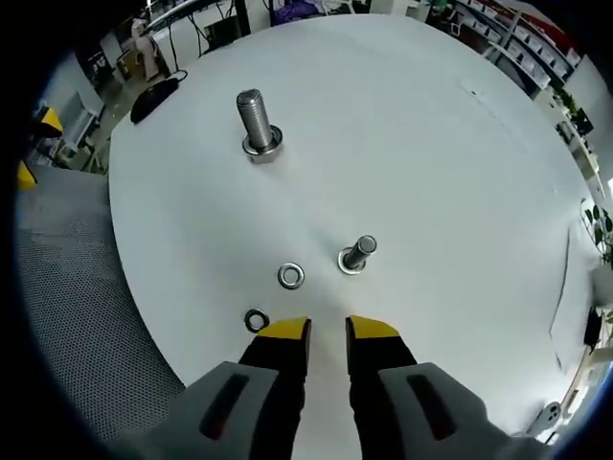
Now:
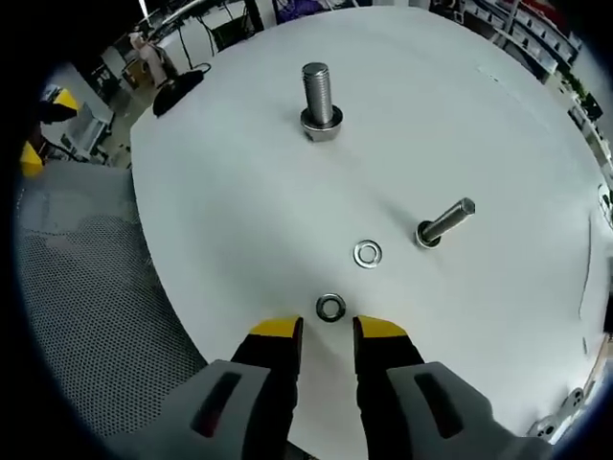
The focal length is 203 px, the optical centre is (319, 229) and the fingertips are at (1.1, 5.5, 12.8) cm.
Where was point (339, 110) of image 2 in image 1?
[279, 131]
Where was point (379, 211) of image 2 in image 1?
[307, 235]
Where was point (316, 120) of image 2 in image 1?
[254, 144]
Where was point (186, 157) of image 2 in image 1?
[151, 171]
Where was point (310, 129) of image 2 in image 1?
[250, 153]
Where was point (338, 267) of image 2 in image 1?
[266, 285]
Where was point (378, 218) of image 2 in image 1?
[305, 243]
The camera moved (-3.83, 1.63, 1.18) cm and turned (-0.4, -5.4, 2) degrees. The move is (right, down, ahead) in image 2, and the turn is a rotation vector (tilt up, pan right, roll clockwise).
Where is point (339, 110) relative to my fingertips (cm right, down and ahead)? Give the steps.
Match in image 1: (279, 131)
Lens distortion: too large to triangulate
Depth by eye ≈ 15.1 cm
Right of the camera ≈ 1.7 cm
Down from the camera ≈ -10.1 cm
Offset = (right, down, depth) - fingertips = (1.7, -10.1, 15.1) - (1.1, 5.5, 12.8) = (0.6, -15.6, 2.3) cm
Between the fingers? no
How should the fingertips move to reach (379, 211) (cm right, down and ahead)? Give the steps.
Match in image 1: (307, 235)
Lens distortion: small
With the camera's turn undone = (307, 235) rotated by (0.4, 5.4, -2) degrees = (326, 234)
Parallax in x = 326 - 379 = -53 px
Pixels from centre = 326 - 319 = 7 px
Depth = (focal length · move right - pixels from centre · move ahead) / parallax = (203 · (-3.83) - 7 · 1.18) / (-53) = (-777.49 - 8.26) / (-53) = -785.75 / (-53) = 14.8 cm
Right of the camera ≈ 4.6 cm
Down from the camera ≈ -1.4 cm
Offset = (right, down, depth) - fingertips = (4.6, -1.4, 14.8) - (1.1, 5.5, 12.8) = (3.5, -6.9, 2.0) cm
Between the fingers? no
